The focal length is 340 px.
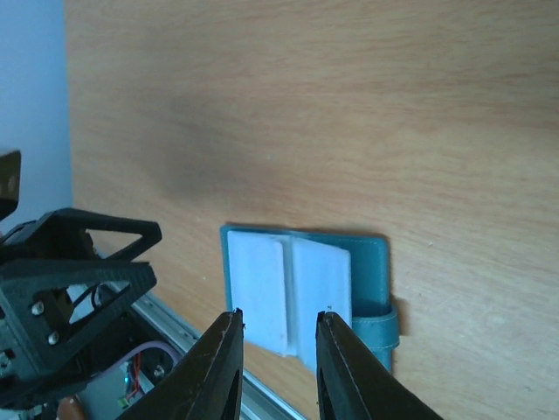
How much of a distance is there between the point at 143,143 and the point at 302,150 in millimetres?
235

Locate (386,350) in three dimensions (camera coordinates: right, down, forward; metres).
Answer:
(0.067, 0.087, 0.208)

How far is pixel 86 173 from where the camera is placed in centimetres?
53.8

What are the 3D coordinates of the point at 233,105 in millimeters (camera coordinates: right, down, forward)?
(-36, -86, 289)

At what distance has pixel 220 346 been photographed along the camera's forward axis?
7.2cm

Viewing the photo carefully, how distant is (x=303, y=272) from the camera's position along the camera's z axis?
0.244 metres

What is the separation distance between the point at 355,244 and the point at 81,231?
0.211m

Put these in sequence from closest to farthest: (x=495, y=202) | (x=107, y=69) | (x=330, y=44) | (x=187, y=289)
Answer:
(x=495, y=202), (x=330, y=44), (x=187, y=289), (x=107, y=69)

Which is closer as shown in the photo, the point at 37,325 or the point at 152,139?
the point at 37,325

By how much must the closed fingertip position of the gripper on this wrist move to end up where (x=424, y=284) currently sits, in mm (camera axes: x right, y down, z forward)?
(85, 11, 104)

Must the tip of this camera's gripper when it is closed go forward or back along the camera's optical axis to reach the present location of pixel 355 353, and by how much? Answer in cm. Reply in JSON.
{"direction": "back", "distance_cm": 2.7}

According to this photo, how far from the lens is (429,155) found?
0.618ft

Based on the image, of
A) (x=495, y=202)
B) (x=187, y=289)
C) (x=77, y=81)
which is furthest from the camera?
(x=77, y=81)

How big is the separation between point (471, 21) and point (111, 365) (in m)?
0.493

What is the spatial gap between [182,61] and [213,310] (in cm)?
24.7

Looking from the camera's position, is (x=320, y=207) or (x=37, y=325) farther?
(x=320, y=207)

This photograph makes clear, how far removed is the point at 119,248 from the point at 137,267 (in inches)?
12.10

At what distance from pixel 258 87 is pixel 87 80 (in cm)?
35.0

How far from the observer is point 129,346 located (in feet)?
1.460

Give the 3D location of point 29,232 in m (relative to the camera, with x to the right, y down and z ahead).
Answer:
(-0.171, 0.017, 0.234)

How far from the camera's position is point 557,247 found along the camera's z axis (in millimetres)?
155

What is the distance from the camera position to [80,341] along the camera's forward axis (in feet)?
0.656

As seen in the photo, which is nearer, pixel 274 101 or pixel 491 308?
pixel 491 308

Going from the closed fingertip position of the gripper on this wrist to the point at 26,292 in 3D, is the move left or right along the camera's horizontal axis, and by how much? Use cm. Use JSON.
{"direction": "left", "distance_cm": 13.3}

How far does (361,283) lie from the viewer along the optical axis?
22.1 cm

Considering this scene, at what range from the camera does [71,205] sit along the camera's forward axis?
0.660 m

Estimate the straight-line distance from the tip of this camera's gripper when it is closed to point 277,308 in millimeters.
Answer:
177
